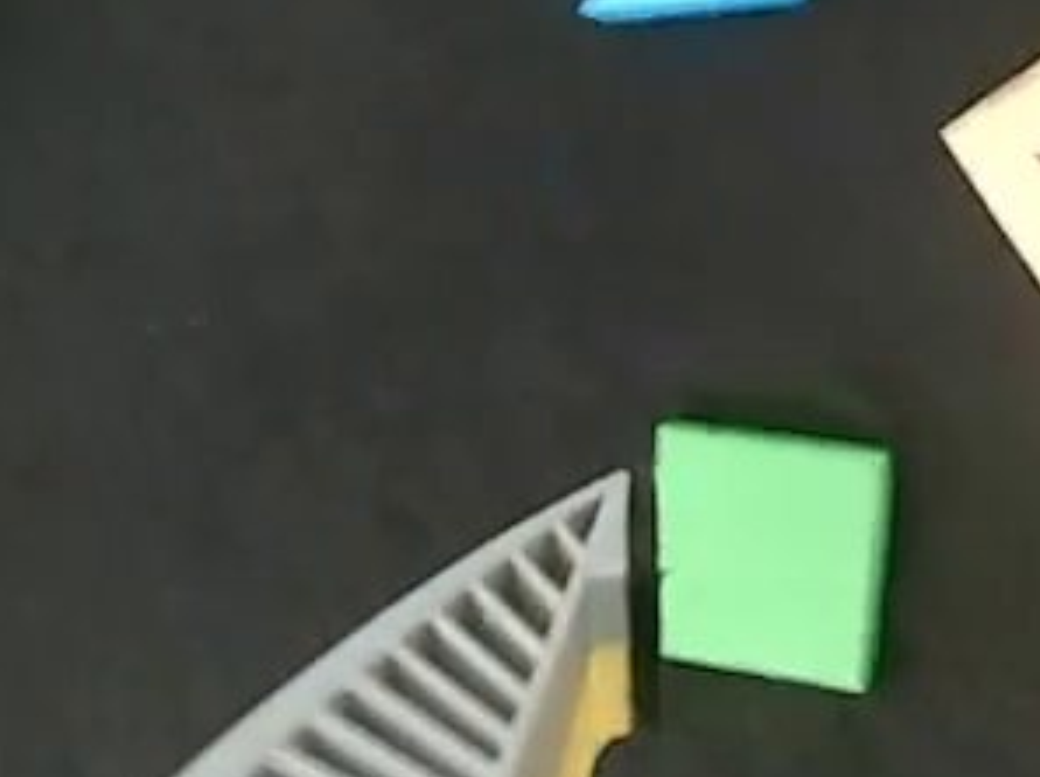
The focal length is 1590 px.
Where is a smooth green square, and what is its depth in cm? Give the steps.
Pixel: (772, 561)
Opposite edges: (761, 677), (770, 429)
Apparent size = √((770 - 761)² + (677 - 429)²) = 248 px
Actual size ≈ 3.7 cm
Distance = focal length · actual size / apparent size = 1590 · 3.7 / 248 = 23.7 cm
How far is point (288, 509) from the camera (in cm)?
27.0
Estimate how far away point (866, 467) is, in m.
0.23
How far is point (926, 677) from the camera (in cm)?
23.9
